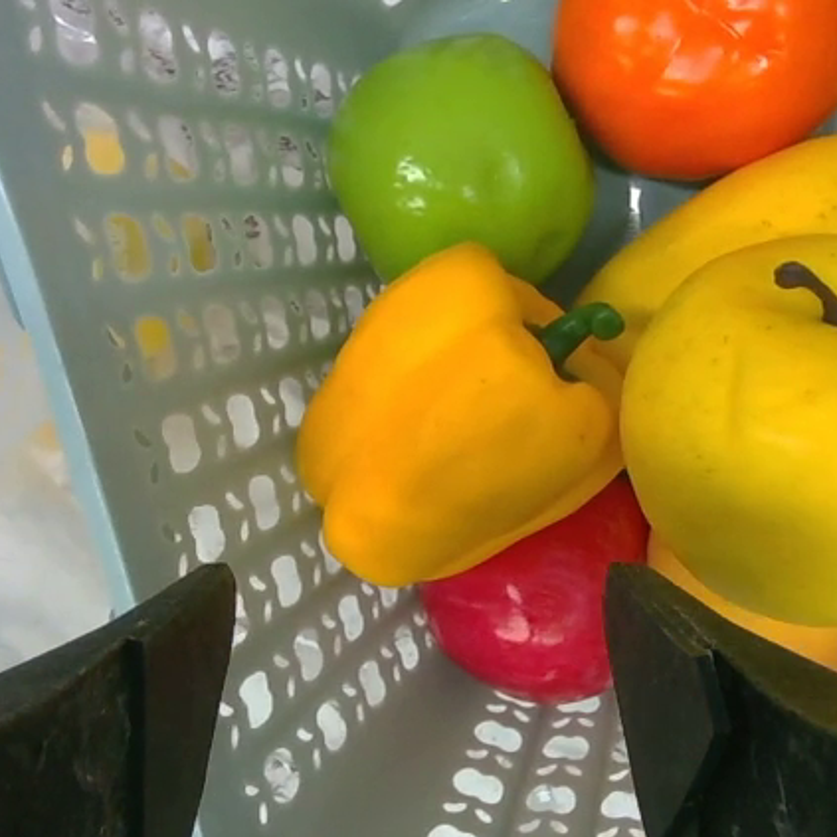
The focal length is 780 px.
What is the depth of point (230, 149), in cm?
20.0
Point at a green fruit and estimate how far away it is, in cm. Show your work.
Location: (462, 149)
Edges: (329, 155), (590, 159)
Apparent size = √((590 − 329)² + (159 − 155)²) = 261 px
Physical size ≈ 7.4 cm
Distance from the camera = focal length × physical size / apparent size = 780 × 7.4 / 261 = 22.1 cm
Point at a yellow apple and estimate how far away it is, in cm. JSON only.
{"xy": [828, 426], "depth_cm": 13.3}
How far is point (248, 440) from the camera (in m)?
0.200
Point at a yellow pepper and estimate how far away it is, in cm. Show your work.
Location: (442, 426)
Edges: (384, 291), (519, 537)
Apparent size = √((519 − 384)² + (537 − 291)²) = 281 px
Physical size ≈ 6.9 cm
Distance from the camera = focal length × physical size / apparent size = 780 × 6.9 / 281 = 19.2 cm
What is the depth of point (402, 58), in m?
0.211
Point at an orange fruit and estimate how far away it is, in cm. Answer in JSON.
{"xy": [709, 70], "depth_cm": 19.4}
